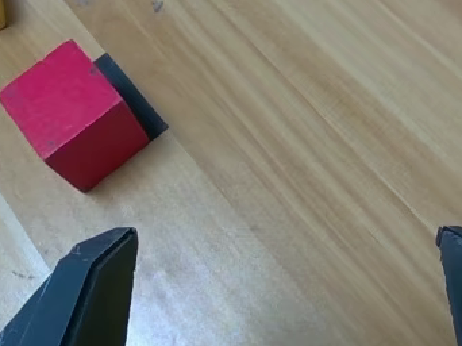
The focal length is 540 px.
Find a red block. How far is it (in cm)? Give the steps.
Location: (73, 116)
Edges: (33, 66), (114, 169)
Size in pixels = sqrt((114 - 33)**2 + (169 - 66)**2) = 131 px
Physical size ~ 5.4 cm
Distance from the camera = focal length * physical size / size in pixels = 540 * 5.4 / 131 = 22.3 cm
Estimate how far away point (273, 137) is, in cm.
24.1
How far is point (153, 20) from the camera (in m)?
0.268
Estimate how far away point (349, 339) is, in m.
0.211
